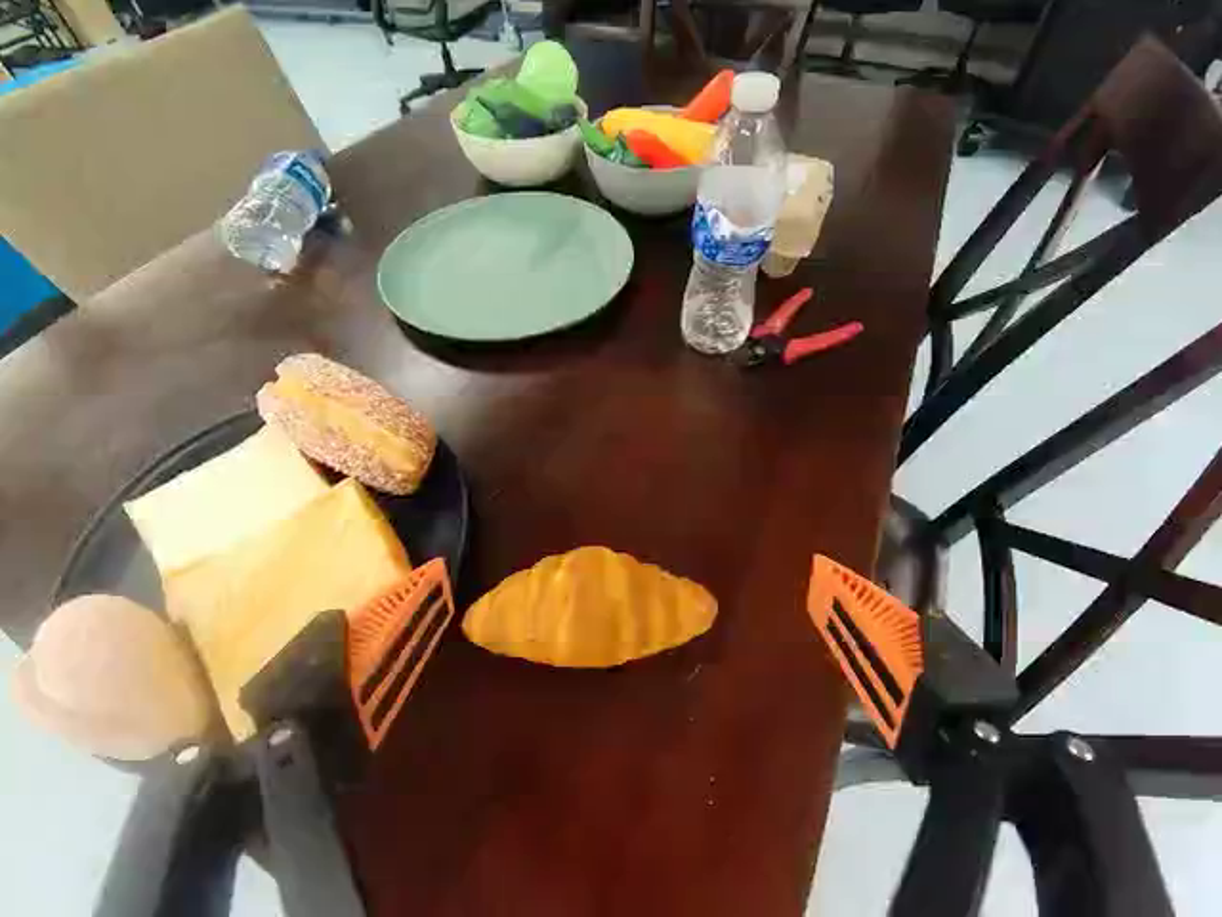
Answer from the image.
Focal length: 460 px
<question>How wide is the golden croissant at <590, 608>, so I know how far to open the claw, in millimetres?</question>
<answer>64 millimetres</answer>
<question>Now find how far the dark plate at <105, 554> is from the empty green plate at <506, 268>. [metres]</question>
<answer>0.390 metres</answer>
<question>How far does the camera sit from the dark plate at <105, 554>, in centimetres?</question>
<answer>28.6 centimetres</answer>
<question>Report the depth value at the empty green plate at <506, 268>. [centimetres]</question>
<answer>47.4 centimetres</answer>
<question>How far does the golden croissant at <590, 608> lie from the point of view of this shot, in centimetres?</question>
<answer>24.3 centimetres</answer>
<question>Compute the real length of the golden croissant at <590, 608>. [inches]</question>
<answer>5.5 inches</answer>
